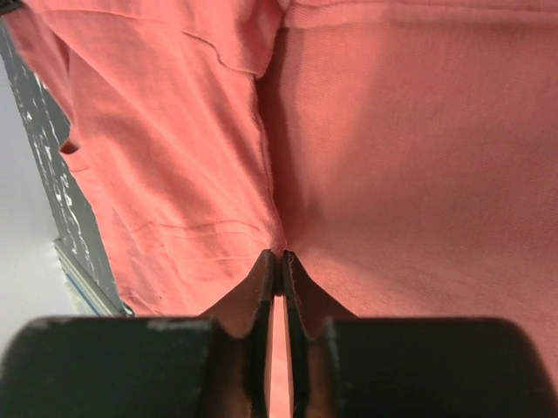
Q1. Are my fingertips within 29 mm of the pink cloth seen at column 401, row 174? (Y/N)
A1. N

